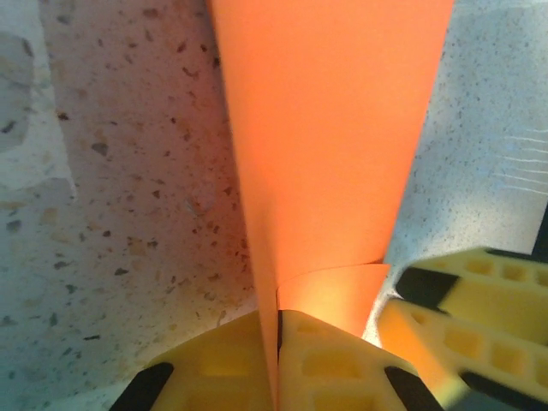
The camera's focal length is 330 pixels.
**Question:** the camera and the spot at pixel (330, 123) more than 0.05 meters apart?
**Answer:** yes

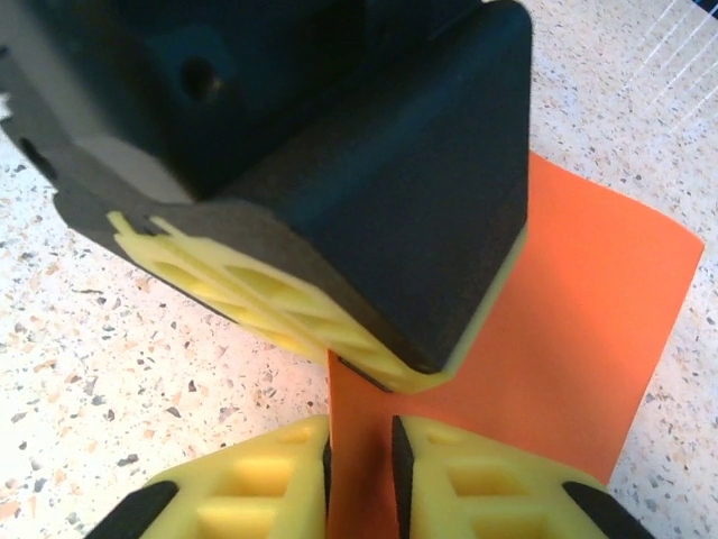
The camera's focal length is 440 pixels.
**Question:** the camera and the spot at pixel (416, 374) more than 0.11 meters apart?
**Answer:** no

